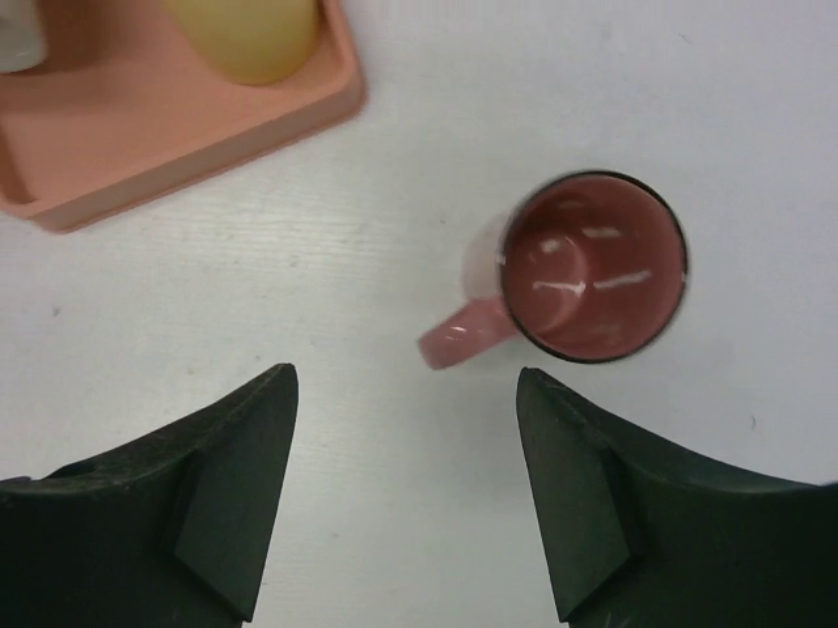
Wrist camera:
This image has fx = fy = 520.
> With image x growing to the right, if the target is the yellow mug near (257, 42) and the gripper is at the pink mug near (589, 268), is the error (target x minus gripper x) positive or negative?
negative
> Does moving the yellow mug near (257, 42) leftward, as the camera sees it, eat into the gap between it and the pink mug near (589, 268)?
no
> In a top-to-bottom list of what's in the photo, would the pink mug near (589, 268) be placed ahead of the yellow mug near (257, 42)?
no
